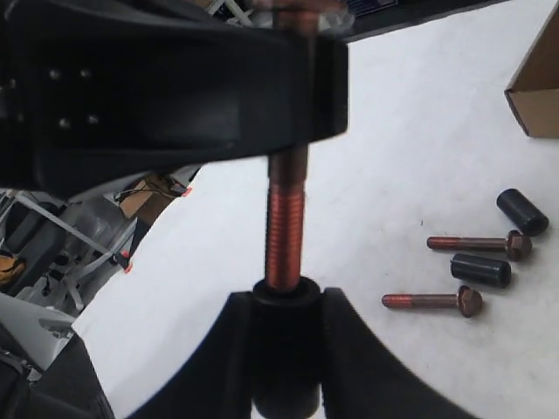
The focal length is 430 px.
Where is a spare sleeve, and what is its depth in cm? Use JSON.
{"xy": [523, 212], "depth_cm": 30.2}
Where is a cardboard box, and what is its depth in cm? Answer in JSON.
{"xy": [537, 83], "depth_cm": 33.6}
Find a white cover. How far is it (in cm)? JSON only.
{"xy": [419, 140], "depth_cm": 44.0}
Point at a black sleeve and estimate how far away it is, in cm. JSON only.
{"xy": [284, 301], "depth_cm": 10.3}
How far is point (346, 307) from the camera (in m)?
0.10
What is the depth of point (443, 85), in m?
0.47
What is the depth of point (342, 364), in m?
0.08
